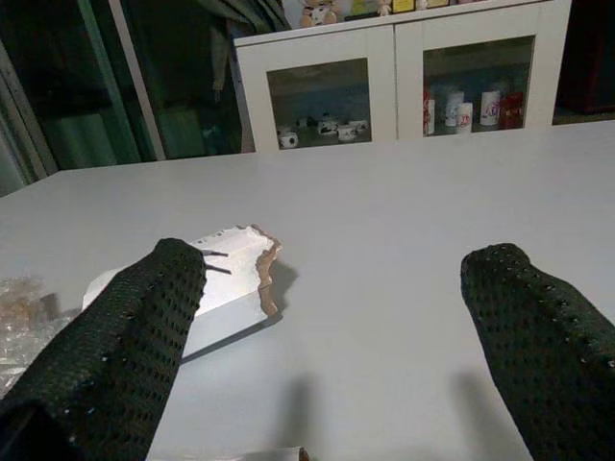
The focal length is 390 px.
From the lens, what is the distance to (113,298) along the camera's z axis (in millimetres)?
70

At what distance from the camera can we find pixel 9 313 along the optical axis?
23.9cm

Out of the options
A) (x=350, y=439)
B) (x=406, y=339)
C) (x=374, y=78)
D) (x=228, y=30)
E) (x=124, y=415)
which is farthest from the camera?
(x=228, y=30)

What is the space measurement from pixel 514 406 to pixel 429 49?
0.898 metres

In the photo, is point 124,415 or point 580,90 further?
point 580,90

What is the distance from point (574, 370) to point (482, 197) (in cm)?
31.0

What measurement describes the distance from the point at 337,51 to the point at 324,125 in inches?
6.85

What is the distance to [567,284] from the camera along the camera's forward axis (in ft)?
0.248

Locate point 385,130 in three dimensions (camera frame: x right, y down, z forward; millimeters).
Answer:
(185, -235, 909)

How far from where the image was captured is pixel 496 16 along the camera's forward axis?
2.625ft

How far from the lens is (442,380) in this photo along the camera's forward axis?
0.170 meters

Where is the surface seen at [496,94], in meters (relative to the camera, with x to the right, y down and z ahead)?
(0.449, -0.322, 0.912)

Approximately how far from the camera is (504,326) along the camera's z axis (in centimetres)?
8.3

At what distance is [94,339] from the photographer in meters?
0.061

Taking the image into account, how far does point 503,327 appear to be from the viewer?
8.4 cm

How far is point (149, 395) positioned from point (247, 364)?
134 mm

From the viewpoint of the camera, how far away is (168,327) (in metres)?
0.079

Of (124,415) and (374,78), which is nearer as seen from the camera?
(124,415)

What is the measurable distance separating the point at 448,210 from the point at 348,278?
0.129m

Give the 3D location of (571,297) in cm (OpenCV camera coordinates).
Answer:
(4.9, 1.2, 7.1)

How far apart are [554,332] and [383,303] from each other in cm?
16.3

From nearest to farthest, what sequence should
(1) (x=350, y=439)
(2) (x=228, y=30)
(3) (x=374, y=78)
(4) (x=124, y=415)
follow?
(4) (x=124, y=415) → (1) (x=350, y=439) → (3) (x=374, y=78) → (2) (x=228, y=30)

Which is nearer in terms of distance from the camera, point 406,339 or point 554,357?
point 554,357
